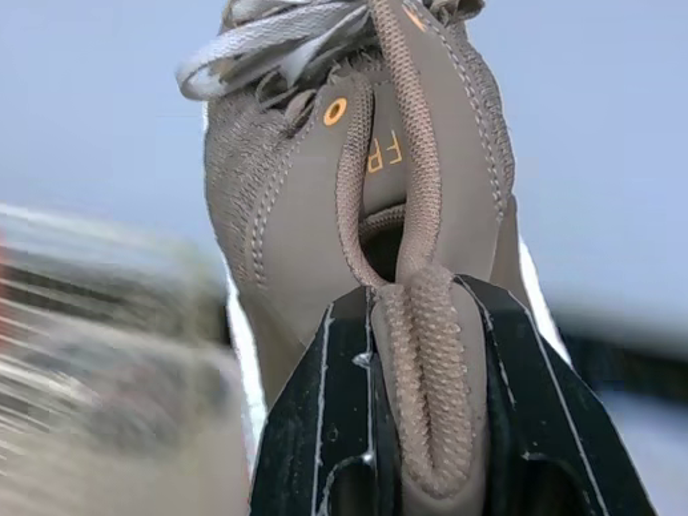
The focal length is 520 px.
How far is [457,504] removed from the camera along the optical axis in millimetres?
60

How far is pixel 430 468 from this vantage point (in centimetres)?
6.1

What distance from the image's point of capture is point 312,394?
6.4 centimetres

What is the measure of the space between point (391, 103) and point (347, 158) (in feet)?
0.049

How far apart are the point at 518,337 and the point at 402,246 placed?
0.093ft

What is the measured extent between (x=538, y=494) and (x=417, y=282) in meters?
0.031

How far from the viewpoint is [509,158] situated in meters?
0.112

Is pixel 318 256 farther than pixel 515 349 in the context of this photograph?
Yes

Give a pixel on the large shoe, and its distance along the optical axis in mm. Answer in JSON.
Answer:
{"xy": [369, 176], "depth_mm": 104}

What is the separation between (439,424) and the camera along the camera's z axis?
62 mm

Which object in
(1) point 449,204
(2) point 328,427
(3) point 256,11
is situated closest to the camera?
(2) point 328,427

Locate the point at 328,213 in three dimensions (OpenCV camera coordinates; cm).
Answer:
(-0.3, -0.9, 10.2)

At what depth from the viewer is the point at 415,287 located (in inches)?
2.94

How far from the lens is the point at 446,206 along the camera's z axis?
9.4 centimetres

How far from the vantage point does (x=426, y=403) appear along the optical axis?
6.4cm

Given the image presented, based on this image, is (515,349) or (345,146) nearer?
(515,349)

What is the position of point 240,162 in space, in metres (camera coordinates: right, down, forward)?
(-0.024, -0.022, 0.122)
